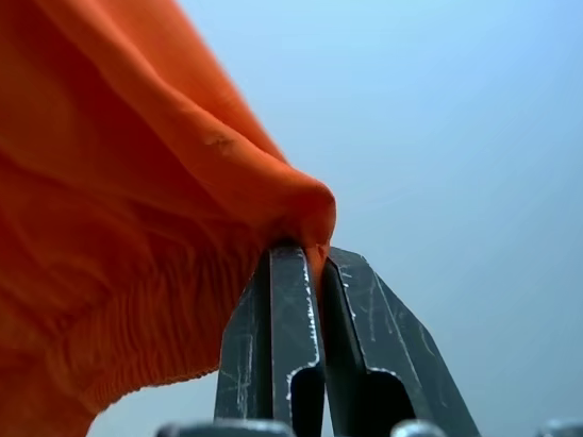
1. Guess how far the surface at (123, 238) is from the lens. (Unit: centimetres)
around 11.4cm
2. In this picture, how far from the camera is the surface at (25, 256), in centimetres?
around 12.2cm
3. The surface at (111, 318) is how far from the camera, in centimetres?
around 12.0cm
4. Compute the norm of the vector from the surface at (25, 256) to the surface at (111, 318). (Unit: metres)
around 0.032m
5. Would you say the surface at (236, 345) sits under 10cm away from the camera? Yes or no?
yes
